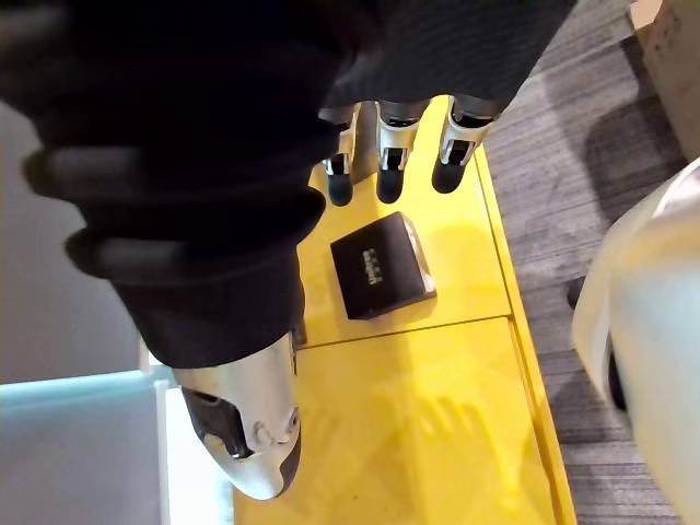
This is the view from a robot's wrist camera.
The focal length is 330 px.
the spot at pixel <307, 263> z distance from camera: 49.0 cm
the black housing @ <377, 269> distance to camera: 41.4 cm
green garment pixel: no green garment visible
